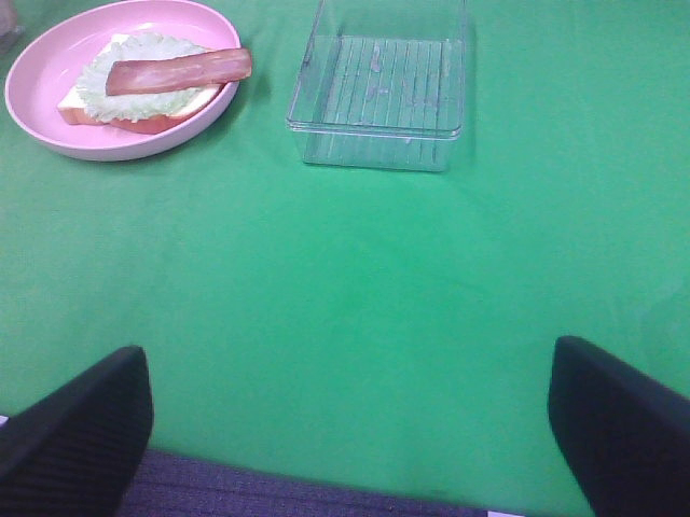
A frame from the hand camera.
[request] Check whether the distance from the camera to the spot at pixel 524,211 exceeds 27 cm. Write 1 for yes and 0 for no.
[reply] 1
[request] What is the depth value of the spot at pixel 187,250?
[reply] 38.9 cm.
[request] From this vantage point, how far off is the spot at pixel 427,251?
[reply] 37.6 cm.
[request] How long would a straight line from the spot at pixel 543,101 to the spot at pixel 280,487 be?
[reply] 35.7 cm.
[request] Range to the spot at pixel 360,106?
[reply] 46.3 cm.
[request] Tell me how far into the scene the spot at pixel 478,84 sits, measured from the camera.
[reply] 46.9 cm.
